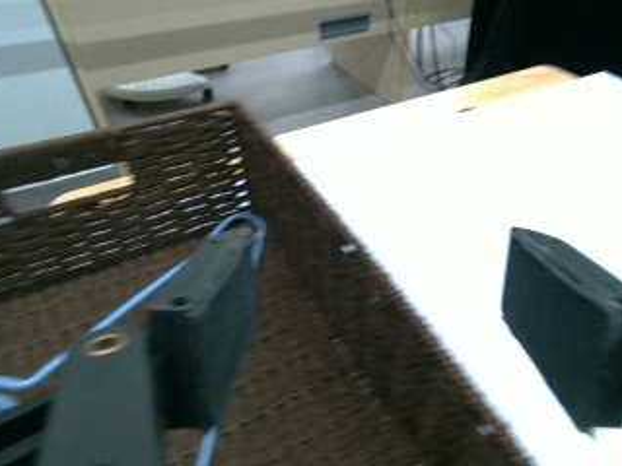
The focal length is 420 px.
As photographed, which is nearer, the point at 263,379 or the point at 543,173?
the point at 263,379

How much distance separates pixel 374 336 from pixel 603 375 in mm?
165

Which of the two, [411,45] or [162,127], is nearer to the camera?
[162,127]

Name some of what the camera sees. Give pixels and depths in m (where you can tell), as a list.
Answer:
- hanger wire (140, 296)
- basket wall (362, 321): 0.236 m

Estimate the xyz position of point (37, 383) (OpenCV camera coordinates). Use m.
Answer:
(-0.178, 0.099, 0.285)

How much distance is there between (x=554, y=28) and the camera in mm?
1209

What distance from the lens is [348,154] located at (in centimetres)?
49.0

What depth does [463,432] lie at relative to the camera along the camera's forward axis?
6.63 inches

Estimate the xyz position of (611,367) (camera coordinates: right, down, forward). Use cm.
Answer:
(4.9, 2.2, 6.6)

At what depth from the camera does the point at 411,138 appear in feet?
1.670

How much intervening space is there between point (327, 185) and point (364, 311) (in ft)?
0.785

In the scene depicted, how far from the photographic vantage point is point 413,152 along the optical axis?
0.488 m

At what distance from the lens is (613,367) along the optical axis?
0.215 ft

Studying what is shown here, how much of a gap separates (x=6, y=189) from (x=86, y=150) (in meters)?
0.057

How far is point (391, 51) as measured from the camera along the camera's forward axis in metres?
1.718

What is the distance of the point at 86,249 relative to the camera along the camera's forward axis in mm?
346

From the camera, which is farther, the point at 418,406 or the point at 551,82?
the point at 551,82

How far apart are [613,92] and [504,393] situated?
54.7 cm
